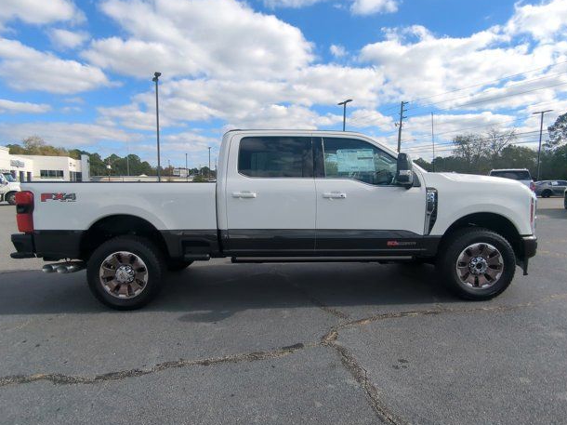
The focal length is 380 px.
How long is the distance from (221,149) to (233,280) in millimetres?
2117

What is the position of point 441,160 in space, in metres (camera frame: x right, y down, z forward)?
(25.42, -8.35, 61.01)

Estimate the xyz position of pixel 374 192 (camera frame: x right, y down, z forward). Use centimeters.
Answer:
(107, -24, 448)

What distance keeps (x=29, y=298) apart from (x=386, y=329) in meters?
4.45

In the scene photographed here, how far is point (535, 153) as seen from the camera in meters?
70.2

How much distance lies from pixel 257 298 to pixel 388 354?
2014mm

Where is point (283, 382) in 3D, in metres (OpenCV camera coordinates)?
(0.00, 1.29, 2.88)

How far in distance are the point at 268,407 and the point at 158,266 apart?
7.78 ft

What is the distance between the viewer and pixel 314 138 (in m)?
4.63

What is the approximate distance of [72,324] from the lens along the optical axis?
405 cm

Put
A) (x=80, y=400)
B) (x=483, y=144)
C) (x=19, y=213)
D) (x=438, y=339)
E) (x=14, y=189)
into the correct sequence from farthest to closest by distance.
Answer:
(x=483, y=144), (x=14, y=189), (x=19, y=213), (x=438, y=339), (x=80, y=400)

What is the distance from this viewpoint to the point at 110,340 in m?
3.63

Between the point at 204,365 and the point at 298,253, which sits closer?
the point at 204,365

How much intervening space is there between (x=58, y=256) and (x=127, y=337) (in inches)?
58.4

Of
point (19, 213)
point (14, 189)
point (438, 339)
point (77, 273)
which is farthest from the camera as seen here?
point (14, 189)

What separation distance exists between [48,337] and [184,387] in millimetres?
1815

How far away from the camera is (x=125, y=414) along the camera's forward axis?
252 cm

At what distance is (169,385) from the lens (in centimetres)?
286

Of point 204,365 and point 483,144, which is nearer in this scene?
point 204,365

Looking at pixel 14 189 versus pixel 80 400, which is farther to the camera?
pixel 14 189

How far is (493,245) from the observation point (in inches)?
180

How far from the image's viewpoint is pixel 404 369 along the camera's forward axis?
10.1 ft

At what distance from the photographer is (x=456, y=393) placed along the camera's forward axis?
2.72 metres
